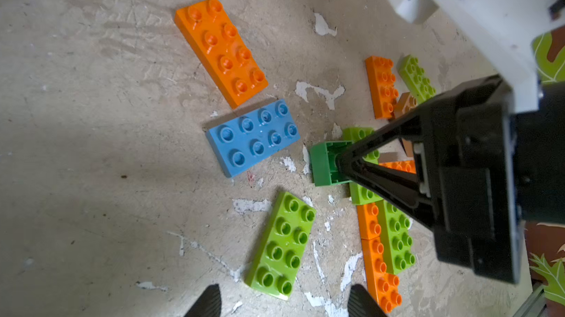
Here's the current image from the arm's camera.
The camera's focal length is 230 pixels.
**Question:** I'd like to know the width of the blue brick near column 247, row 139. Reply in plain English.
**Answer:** Maybe 3.1 centimeters.

